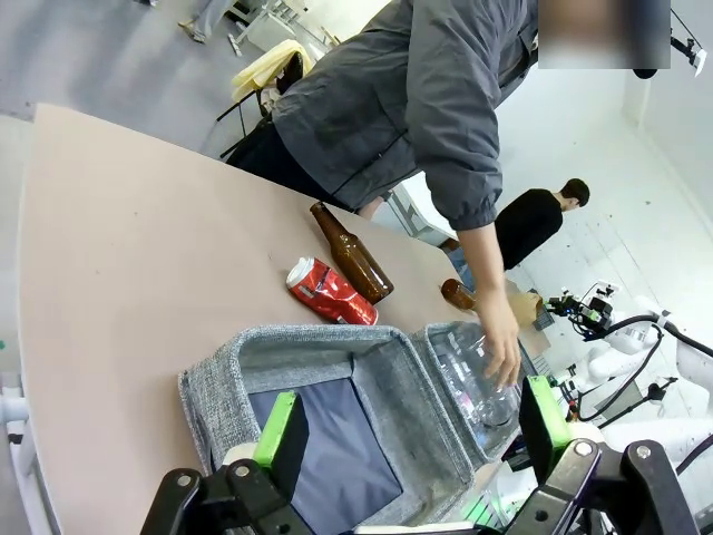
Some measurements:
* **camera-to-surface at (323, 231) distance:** 25.9 in
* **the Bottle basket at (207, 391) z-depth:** 10.9 in
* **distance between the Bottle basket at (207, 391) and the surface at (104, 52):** 105.8 in
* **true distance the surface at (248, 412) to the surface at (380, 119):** 24.2 in
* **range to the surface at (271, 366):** 15.5 in
